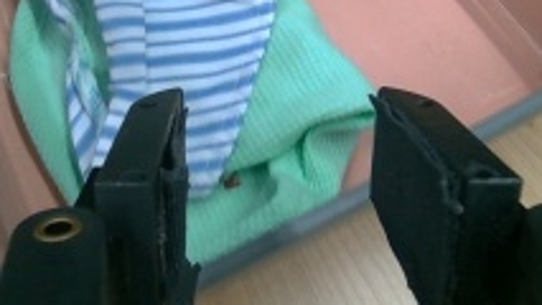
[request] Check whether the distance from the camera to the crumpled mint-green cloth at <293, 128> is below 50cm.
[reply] Yes
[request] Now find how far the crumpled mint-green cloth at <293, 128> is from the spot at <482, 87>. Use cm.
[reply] Straight line: 10.8cm.
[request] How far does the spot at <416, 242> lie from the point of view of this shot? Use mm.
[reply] It's about 88mm away.
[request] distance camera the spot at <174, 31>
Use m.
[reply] Close to 0.223m.
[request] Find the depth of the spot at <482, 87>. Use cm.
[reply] Looks like 26.9cm.
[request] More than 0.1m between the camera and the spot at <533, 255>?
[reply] No
